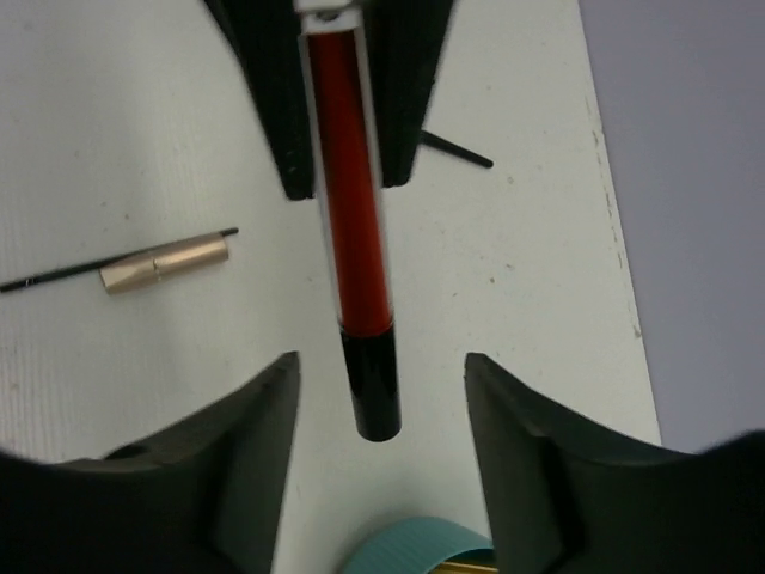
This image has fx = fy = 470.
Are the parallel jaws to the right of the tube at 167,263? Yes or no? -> yes
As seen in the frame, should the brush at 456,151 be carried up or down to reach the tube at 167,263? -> down
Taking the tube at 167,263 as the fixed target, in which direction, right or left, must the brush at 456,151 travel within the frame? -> left
